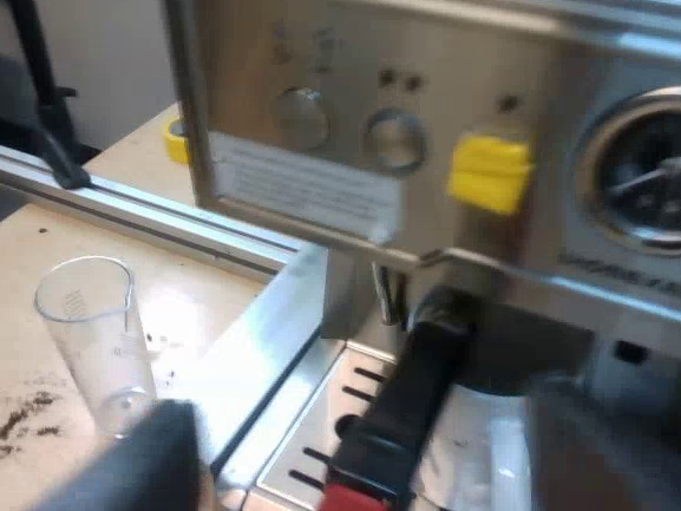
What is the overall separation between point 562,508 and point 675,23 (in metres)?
0.12

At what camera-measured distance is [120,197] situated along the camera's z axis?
642 mm

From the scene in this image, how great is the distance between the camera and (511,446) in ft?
0.98

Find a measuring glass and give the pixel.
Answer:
(86, 325)

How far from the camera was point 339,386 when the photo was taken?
43.0 cm

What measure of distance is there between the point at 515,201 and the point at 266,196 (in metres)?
0.09

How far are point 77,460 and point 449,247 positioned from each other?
328mm

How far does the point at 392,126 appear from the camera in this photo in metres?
0.21

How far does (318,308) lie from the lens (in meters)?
0.49

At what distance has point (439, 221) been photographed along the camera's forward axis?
22.5cm

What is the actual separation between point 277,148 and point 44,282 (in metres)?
0.24

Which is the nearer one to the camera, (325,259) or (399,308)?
(399,308)

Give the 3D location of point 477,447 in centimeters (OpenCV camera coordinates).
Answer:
(6.2, 8.7, 32.3)

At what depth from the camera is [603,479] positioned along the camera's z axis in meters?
0.09

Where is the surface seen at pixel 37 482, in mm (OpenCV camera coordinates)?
(-185, 139, 443)

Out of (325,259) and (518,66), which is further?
(325,259)

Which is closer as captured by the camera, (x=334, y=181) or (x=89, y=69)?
(x=334, y=181)

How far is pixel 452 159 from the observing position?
210 mm
